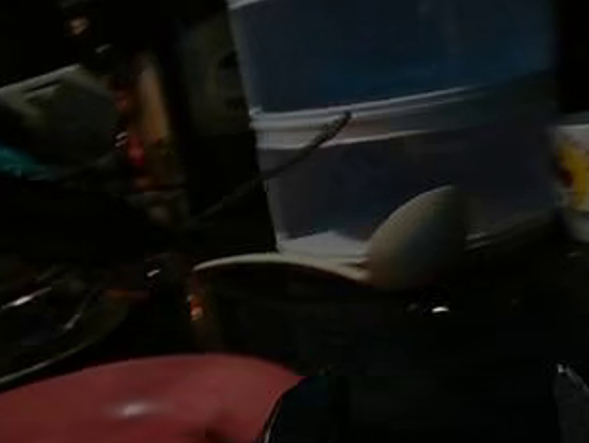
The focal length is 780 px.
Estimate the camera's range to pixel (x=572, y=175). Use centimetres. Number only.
51.1

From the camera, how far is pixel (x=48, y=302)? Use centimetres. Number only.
50.0

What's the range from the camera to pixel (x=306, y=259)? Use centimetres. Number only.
57.1

